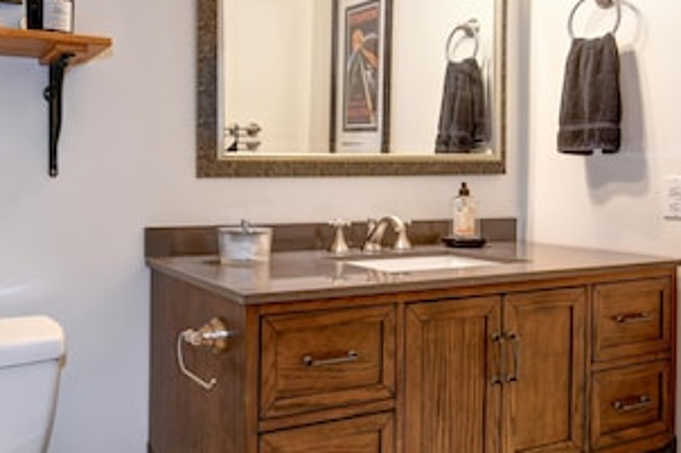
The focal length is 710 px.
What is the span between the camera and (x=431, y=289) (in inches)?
60.5

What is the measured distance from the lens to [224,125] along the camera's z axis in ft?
6.07

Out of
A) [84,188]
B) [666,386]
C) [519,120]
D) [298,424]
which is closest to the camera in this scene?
[298,424]

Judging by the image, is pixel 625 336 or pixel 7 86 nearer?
pixel 7 86

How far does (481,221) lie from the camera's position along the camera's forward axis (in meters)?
2.39

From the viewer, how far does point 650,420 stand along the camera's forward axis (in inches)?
78.5

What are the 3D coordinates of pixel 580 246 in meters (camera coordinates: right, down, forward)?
(0.73, 0.05, 2.28)

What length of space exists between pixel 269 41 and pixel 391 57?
0.42 m

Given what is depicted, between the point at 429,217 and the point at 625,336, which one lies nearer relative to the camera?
the point at 625,336

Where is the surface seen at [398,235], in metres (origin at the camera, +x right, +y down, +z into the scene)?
(0.16, 0.02, 2.16)

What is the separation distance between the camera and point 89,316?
173 cm

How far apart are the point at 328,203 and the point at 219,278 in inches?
26.0

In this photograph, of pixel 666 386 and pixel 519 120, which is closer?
pixel 666 386

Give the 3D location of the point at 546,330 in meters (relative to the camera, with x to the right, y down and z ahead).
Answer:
(0.47, 0.23, 1.74)

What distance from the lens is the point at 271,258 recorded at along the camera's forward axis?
1.89 m

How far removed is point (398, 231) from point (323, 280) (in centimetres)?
69

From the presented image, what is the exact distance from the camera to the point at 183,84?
1.80m

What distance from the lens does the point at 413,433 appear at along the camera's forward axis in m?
1.55

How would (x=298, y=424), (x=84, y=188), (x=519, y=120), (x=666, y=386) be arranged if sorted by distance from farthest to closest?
(x=519, y=120), (x=666, y=386), (x=84, y=188), (x=298, y=424)

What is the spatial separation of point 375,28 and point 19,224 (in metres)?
1.15

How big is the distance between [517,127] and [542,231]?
1.17 ft

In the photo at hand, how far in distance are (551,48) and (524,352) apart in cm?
112

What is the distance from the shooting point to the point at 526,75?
2.45 meters
